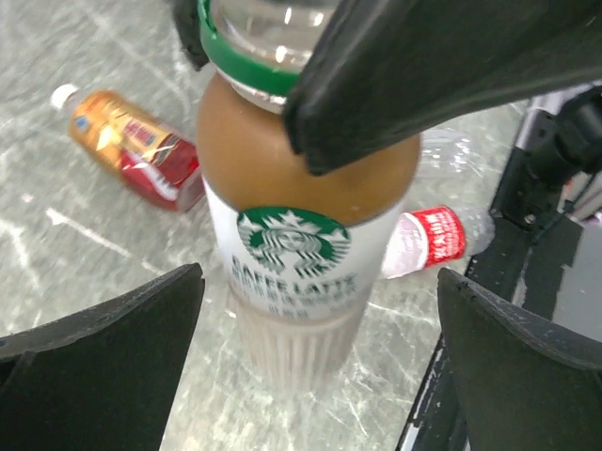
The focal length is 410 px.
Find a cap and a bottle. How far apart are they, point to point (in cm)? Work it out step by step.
Cap: at (66, 89), depth ≈ 42.5 cm
Bottle: at (135, 146), depth ≈ 40.2 cm
Offset in the image plane ≈ 10.8 cm
Depth offset = 42.5 − 40.2 = 2.3 cm
Total distance = √(offset in the image plane² + depth offset²) = √(10.8² + 2.3²) = 11.0 cm
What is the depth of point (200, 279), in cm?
14.8
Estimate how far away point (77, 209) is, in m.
0.42
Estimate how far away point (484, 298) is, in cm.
11.3
